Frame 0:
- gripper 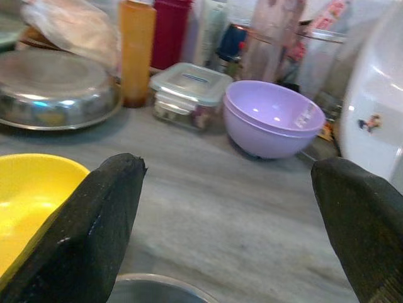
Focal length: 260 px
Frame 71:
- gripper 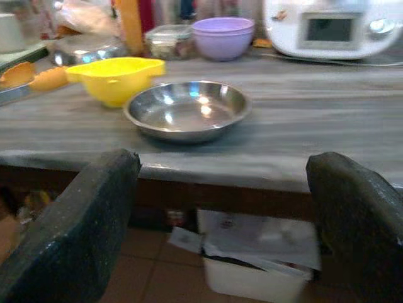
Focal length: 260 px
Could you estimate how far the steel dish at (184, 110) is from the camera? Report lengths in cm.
Roughly 37 cm.
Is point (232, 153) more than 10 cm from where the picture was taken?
yes
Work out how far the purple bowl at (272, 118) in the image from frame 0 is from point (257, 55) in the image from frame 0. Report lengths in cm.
They're about 12 cm apart.
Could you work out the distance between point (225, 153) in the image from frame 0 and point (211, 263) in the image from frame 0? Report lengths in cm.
I'd say 18 cm.
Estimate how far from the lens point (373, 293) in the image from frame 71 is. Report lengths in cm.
About 7 cm from the camera.
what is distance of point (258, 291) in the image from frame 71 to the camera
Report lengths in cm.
81 cm or so.
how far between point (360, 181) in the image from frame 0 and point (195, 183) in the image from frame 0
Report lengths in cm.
My estimate is 24 cm.
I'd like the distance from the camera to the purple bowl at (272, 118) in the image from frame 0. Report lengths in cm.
That's 41 cm.
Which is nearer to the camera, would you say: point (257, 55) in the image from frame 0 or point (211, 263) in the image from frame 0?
Point (211, 263) in the image from frame 0, by the look of it.
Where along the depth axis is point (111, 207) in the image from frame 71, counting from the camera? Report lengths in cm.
Estimated at 7 cm.
